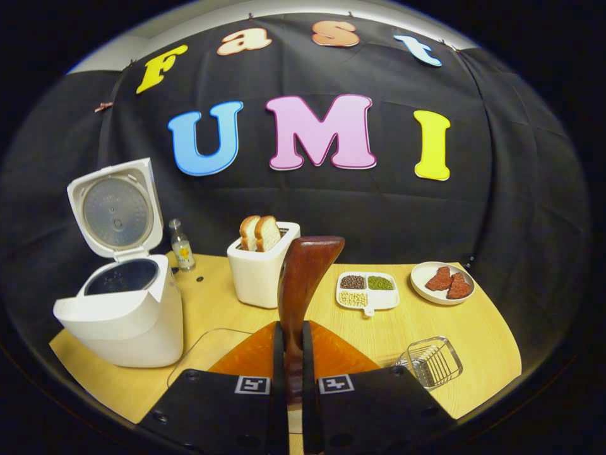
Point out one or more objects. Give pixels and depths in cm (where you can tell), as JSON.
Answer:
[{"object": "wire chopstick holder", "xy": [432, 361]}, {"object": "table", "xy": [473, 341]}, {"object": "rice cooker", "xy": [122, 313]}, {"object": "wooden spoon", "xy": [299, 284], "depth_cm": 10.3}]

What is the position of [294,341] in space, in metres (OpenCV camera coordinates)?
(-0.004, 0.081, 0.109)

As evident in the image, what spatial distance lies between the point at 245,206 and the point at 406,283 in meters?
0.610

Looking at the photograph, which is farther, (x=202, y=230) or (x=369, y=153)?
(x=202, y=230)

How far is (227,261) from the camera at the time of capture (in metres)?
0.695

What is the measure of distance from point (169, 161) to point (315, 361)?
2.857ft

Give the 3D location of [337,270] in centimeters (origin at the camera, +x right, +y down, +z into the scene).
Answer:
(10.8, 14.9, 61.5)

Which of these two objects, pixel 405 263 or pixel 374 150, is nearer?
pixel 374 150

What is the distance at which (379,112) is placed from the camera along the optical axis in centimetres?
56.8

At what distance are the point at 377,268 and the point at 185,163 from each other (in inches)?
32.11

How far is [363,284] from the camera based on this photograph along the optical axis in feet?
1.680

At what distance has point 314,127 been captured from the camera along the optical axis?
0.610 metres

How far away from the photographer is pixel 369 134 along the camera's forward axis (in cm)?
60.2

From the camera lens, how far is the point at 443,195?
640 millimetres

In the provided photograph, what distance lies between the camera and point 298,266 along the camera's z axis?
3.95 inches

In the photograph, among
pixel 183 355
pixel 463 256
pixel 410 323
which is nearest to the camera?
pixel 183 355

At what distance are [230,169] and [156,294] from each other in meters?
0.555

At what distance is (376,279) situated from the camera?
527 millimetres
